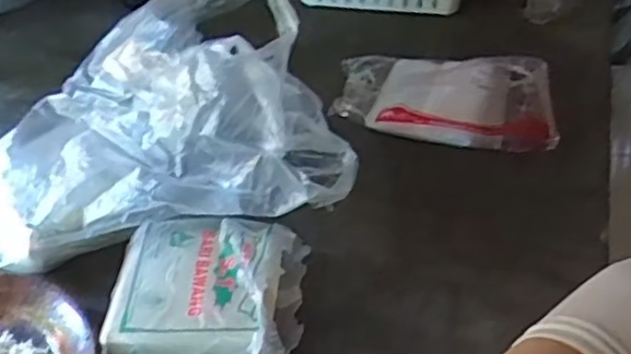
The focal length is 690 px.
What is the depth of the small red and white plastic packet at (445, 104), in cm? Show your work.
Edge pixels: (329, 108), (553, 110)
True span ≈ 21.2 cm
Span in the image = √((553 - 329)² + (110 - 108)²) = 224 px
Distance = focal length · true span / span in the image = 690 · 21.2 / 224 = 65.3 cm
